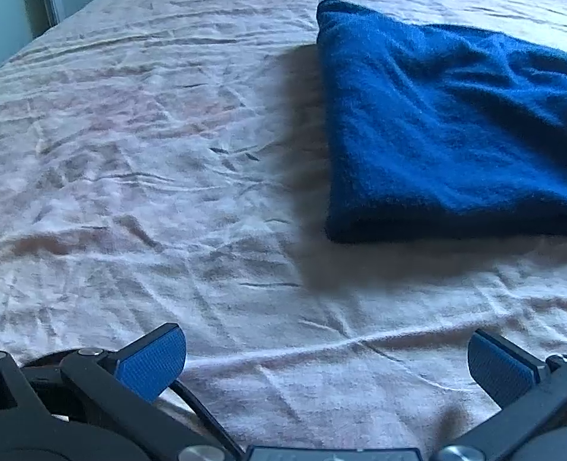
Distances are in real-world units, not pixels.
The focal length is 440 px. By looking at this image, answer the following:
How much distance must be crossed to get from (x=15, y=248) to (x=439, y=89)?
26.8cm

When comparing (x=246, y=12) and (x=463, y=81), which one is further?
(x=246, y=12)

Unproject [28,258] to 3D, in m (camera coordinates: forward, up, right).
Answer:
(0.192, -0.014, -0.128)

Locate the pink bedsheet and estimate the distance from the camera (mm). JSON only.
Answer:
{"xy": [101, 183], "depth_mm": 236}

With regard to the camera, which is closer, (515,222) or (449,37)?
(515,222)

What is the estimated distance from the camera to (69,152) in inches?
10.31

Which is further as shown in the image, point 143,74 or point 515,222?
point 143,74

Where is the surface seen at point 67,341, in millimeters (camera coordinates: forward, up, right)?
(161, -45, -90)

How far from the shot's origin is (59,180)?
9.51 inches

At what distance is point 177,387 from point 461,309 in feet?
0.37

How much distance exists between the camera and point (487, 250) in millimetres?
186

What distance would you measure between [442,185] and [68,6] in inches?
41.02

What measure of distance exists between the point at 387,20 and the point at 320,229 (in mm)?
193

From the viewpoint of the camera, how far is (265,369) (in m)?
0.15

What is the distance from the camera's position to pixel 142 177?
0.24m

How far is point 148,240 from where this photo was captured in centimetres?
20.3

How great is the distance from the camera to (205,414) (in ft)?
0.46

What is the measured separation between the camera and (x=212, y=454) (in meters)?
0.06

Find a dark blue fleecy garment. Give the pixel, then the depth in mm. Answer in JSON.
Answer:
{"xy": [475, 130], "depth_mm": 232}
